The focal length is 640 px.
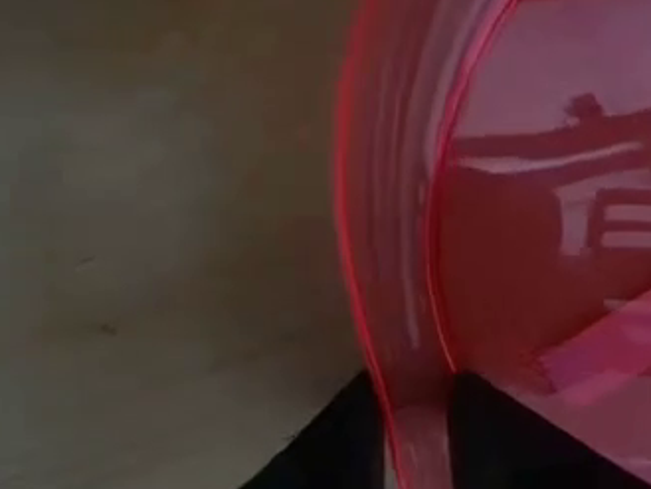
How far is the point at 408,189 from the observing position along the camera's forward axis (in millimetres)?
98

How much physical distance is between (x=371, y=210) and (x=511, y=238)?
0.023 metres

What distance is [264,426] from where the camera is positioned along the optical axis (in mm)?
109

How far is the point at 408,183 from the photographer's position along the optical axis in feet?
0.322

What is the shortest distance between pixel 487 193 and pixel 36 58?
0.069m

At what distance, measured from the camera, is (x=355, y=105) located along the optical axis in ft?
0.312

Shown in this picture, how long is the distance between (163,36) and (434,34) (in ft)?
0.126

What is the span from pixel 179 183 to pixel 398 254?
0.115 ft

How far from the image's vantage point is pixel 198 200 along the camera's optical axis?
0.100 m

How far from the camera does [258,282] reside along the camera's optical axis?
0.336ft

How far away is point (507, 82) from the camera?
3.76 inches

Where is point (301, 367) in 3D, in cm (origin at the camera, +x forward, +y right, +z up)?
(10.6, -0.4, -2.1)

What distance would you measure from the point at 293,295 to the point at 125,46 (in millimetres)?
44

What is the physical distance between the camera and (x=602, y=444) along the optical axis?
0.111 m

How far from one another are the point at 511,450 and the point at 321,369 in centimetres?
4.1

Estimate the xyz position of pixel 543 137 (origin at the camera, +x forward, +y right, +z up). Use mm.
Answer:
(98, 33, 16)

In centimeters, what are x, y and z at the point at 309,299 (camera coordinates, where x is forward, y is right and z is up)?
(10.3, -0.2, -0.9)

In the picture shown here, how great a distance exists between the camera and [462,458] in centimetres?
8.8
